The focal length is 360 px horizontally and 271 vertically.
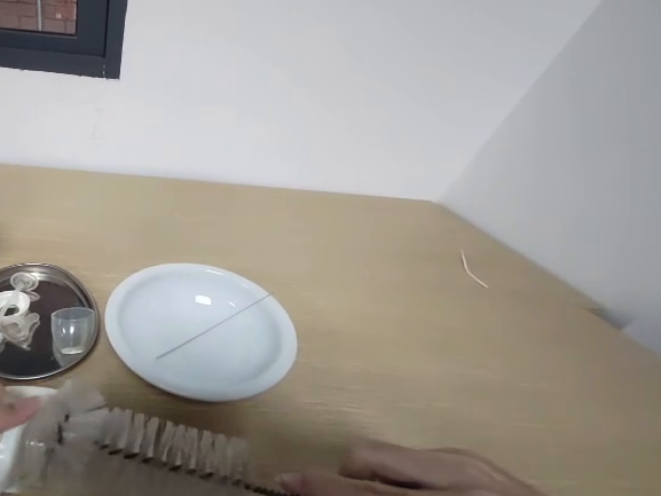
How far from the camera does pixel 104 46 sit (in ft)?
1.707

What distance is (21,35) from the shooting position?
43.8 cm

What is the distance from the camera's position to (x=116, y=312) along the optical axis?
352 millimetres

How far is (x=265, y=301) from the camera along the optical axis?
455 millimetres

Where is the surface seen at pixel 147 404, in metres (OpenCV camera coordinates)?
(-0.161, 0.198, 0.341)

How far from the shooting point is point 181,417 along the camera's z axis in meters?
0.350

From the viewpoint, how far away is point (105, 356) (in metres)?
0.361

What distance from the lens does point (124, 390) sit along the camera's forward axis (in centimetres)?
34.0

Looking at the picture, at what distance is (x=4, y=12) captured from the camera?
836mm

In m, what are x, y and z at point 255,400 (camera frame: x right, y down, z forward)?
(-0.075, 0.198, 0.409)

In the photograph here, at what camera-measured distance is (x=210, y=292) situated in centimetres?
42.3

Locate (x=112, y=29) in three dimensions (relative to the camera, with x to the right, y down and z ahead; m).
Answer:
(-0.356, -0.537, 0.499)

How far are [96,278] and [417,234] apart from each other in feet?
2.212
